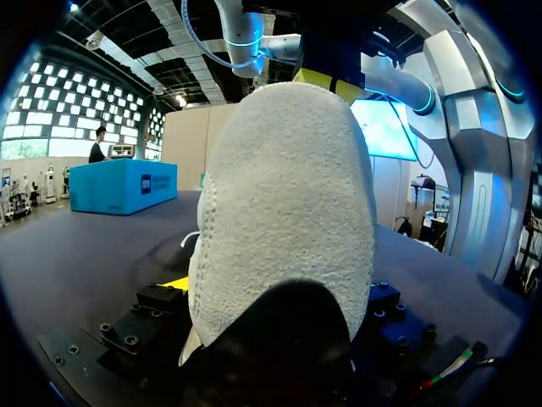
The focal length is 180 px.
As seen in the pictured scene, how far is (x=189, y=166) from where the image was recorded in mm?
2377

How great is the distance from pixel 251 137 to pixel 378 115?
2077 millimetres

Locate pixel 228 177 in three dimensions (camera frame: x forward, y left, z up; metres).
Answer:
(0.050, 0.012, 0.009)

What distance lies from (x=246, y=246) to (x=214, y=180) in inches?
0.84

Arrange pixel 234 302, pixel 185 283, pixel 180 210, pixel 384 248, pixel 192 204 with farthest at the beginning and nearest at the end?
pixel 192 204 → pixel 180 210 → pixel 384 248 → pixel 185 283 → pixel 234 302

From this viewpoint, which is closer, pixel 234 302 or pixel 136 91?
pixel 234 302

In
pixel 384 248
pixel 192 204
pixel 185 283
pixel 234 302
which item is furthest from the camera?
pixel 192 204

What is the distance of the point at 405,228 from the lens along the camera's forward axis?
6.640 ft

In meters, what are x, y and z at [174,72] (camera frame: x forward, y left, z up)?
(3.829, 3.017, 4.257)

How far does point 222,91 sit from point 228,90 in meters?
0.39

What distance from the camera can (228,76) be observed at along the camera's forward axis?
14.740ft

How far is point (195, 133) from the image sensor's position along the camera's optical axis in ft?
7.46

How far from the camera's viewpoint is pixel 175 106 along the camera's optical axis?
5.25 m

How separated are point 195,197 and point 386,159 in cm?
256.5

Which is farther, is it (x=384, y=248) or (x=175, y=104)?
(x=175, y=104)

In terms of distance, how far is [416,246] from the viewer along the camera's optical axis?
0.824ft

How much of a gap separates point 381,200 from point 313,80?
2.72 meters

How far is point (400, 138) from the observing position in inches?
53.58

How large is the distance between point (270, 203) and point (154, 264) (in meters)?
0.19

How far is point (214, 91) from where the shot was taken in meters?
4.84

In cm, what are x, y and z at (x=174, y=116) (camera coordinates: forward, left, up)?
(220.2, 146.4, 139.2)

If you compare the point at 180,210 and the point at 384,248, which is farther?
the point at 180,210

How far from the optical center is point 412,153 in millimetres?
1299
